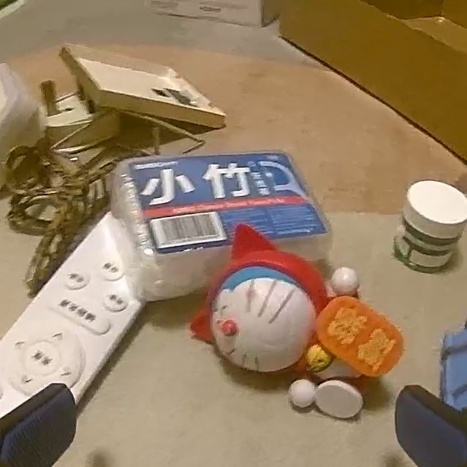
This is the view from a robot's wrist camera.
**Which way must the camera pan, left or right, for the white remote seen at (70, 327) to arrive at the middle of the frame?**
left

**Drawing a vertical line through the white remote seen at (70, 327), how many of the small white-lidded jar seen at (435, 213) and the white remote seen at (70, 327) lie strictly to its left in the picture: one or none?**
none

